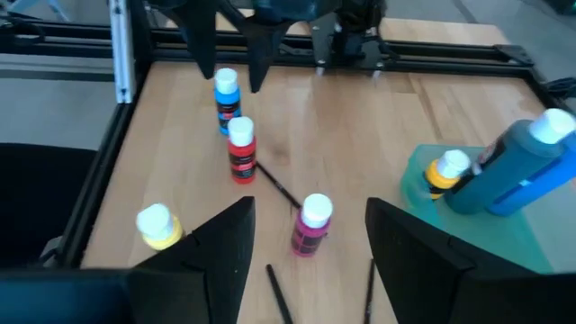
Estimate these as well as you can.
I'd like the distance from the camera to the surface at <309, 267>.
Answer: 33 centimeters.
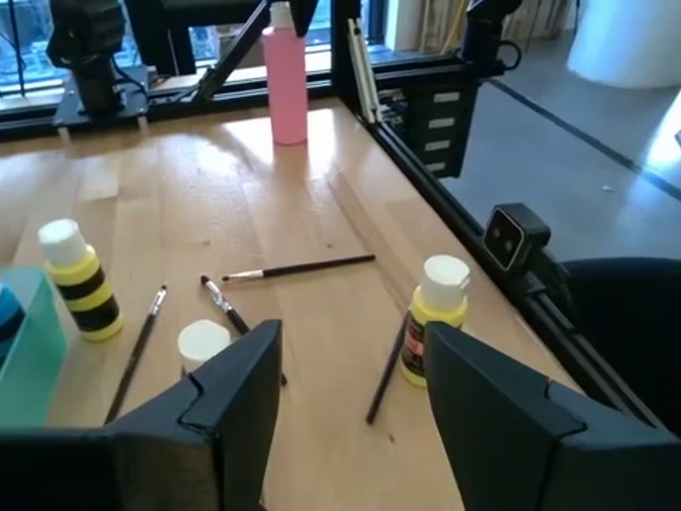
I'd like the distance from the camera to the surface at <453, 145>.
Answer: 84 centimeters.
